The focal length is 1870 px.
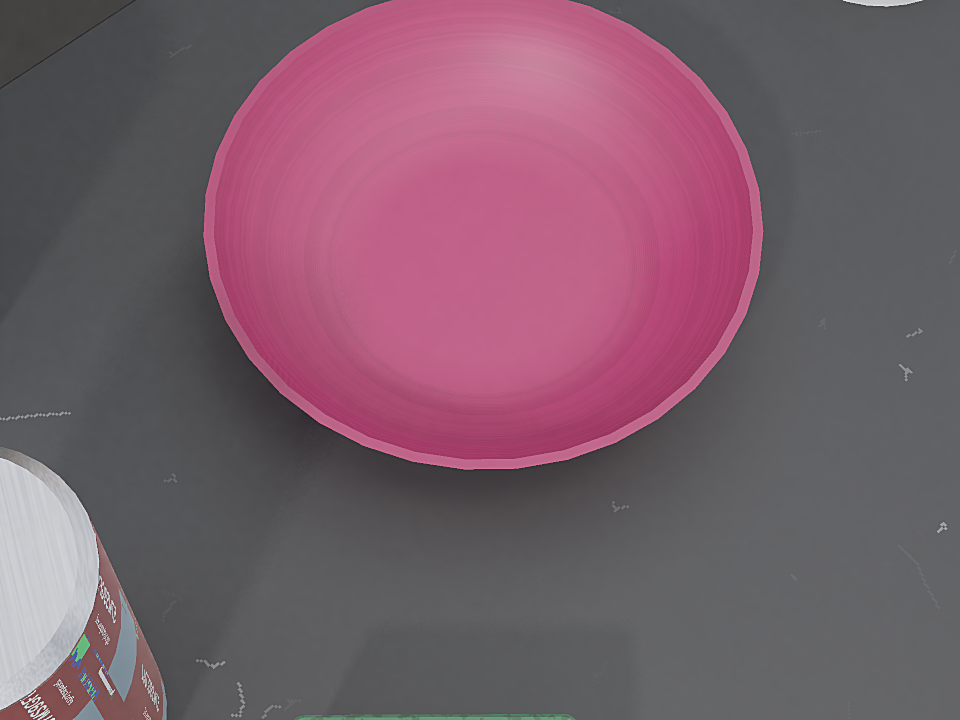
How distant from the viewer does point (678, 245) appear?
22.69 inches

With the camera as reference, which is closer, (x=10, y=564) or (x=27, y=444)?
(x=10, y=564)

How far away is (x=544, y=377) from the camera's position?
565mm

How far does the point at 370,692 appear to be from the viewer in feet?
1.72

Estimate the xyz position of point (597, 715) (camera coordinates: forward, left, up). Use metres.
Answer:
(0.523, -0.033, -0.099)

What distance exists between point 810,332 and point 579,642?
12.4 centimetres

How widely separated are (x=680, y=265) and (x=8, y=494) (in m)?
0.23

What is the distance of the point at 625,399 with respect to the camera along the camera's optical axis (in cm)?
54.6

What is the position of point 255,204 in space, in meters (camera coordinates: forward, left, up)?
(0.571, 0.069, 0.047)

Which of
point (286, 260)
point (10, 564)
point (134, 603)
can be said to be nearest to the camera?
point (10, 564)

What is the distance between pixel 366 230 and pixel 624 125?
0.09m

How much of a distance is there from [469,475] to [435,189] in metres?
0.10

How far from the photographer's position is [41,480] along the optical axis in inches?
16.53

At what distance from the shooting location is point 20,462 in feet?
1.39

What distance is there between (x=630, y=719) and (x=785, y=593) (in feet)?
0.20

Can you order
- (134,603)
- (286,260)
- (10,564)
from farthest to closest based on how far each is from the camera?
(286,260) > (134,603) > (10,564)

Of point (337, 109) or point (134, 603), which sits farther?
point (337, 109)

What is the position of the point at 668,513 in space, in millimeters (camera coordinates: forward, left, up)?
(550, -55, -45)

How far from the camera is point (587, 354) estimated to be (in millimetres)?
568

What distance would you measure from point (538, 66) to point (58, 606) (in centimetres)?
26.7

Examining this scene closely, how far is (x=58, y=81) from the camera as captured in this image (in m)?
0.61

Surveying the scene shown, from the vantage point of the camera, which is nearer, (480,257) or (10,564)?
(10,564)

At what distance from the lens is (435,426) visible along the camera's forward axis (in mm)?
547
